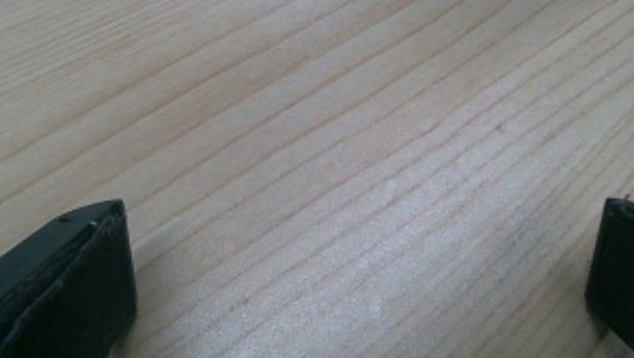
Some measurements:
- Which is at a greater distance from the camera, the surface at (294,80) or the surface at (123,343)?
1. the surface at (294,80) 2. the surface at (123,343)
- 1
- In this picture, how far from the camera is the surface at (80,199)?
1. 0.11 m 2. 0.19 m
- 1
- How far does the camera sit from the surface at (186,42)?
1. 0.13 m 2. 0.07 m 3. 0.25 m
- 1
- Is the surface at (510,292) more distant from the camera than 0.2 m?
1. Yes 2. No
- 2
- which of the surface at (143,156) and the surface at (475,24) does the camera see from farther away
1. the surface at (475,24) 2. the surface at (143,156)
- 1
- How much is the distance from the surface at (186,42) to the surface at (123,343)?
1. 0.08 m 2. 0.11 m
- 1
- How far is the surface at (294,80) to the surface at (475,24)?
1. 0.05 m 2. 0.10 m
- 1
